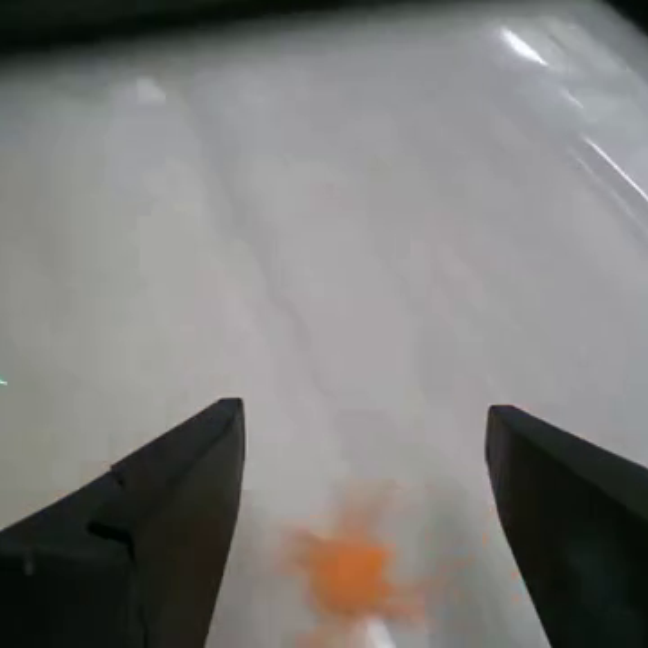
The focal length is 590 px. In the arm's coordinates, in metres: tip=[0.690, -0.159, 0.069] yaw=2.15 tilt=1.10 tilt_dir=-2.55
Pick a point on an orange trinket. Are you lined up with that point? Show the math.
Orange trinket: pixel (351, 569)
Going straight down, the gripper lands at: (369, 487)
Offset right in the image ≈ -0.005 m
Offset up in the image ≈ -0.017 m
Image right, in the arm's axes = (cos(yaw), sin(yaw)) = (cos(2.15), sin(2.15)) = (-0.547, 0.837)
Image up, in the arm's axes = (-sin(yaw), cos(yaw)) = (-0.837, -0.547)
Move = offset right × image right + offset up × image up = -0.005 × (-0.547, 0.837) + (-0.017) × (-0.837, -0.547) = (0.017, 0.005) m
Target = tip + move = (0.690, -0.159) + (0.017, 0.005) = (0.707, -0.154) m
Length of the move = √(0.017² + 0.005²) = 0.018 m
Lined up (within 0.02 m)? 0.018 < 0.02, so yes
